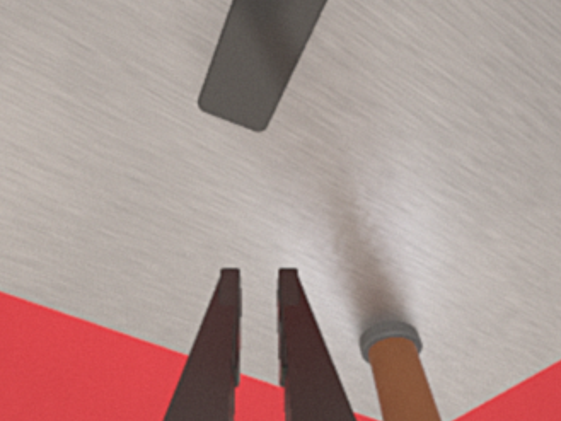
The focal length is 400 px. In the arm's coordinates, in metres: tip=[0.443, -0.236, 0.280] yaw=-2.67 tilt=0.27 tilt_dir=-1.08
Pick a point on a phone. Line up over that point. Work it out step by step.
Phone: at (263, 36)
Spot straight below the gripper: (260, 48)
Offset right in the picture ≈ 0.004 m
Offset up in the picture ≈ 0.009 m
Picture right, in the arm's axes = (cos(yaw), sin(yaw)) = (cos(-2.67), sin(-2.67)) = (-0.891, -0.454)
Picture up, in the arm's axes = (-sin(yaw), cos(yaw)) = (0.454, -0.891)
Move = offset right * picture right + offset up * picture up = 0.004 * (-0.891, -0.454) + 0.009 * (0.454, -0.891) = (0.001, -0.010) m
Goal = tip + move = (0.443, -0.236) + (0.001, -0.010) = (0.444, -0.246) m
Length of the move = sqrt(0.001^2 + (-0.010)^2) = 0.010 m
Already lined up (within 0.02 m)? 0.010 < 0.02, so yes
